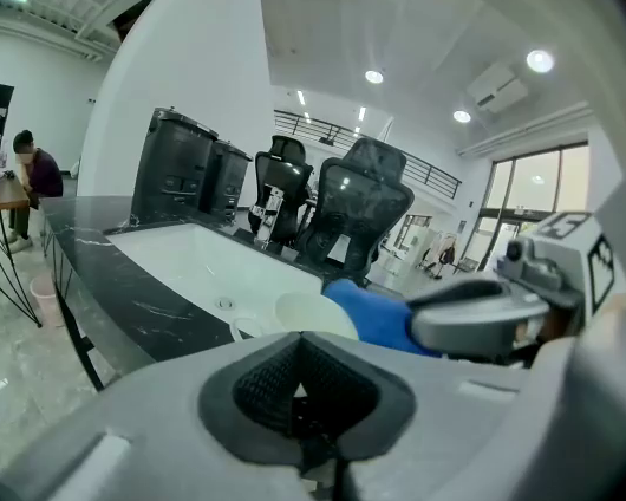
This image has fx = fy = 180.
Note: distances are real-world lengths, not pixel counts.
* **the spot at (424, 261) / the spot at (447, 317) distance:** 657cm
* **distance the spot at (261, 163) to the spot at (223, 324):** 139cm
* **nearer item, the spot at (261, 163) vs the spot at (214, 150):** the spot at (261, 163)
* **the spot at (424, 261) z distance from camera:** 552cm
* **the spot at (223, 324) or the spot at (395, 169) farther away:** the spot at (395, 169)
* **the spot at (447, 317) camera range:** 10cm
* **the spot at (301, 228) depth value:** 137cm
